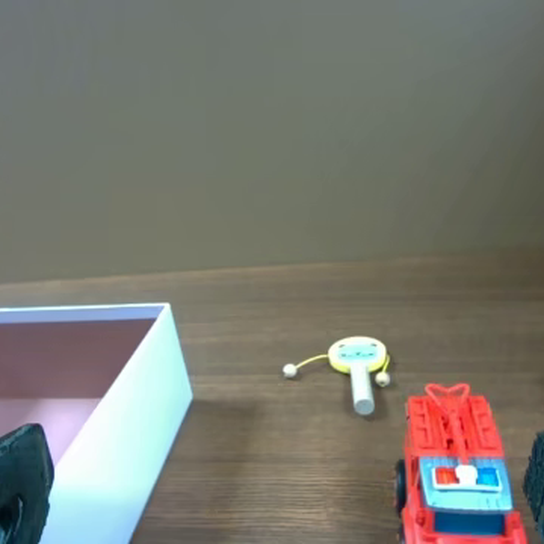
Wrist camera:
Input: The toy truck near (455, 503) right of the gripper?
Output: Yep
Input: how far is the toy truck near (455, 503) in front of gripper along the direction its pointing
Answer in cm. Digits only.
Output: 8.2
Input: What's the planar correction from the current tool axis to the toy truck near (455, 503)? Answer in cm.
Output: 6.9 to the right and 11.3 down
